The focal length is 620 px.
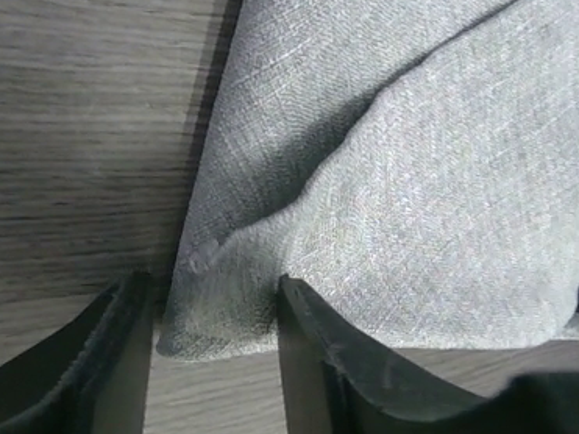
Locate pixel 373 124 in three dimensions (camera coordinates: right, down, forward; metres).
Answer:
(0.023, -0.026, 0.172)

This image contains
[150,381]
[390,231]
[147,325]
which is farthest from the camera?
[390,231]

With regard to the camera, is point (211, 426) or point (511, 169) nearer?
point (211, 426)

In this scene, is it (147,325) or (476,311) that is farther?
(476,311)

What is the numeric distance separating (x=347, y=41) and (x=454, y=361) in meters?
0.150

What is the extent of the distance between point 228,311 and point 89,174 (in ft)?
0.164

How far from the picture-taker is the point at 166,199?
0.147 meters

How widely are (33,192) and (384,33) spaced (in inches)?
3.91

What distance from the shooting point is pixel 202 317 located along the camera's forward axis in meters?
0.152

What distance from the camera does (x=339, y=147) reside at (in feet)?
0.550

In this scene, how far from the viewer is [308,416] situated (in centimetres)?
9.9

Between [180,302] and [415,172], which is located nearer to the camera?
[180,302]

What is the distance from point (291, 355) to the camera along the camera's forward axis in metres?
0.121

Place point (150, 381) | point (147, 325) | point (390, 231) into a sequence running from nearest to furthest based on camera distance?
point (147, 325), point (150, 381), point (390, 231)

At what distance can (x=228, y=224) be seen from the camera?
152 millimetres

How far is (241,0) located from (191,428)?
12.0cm

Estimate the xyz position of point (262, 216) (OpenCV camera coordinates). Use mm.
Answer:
(-7, 0, 158)

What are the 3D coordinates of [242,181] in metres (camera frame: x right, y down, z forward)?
(-0.012, -0.009, 0.152)

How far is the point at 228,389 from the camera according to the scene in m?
0.183

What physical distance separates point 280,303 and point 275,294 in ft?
0.068

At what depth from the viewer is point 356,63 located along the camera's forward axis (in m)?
0.164

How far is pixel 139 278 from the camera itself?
13.7 centimetres

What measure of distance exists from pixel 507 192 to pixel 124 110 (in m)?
0.141
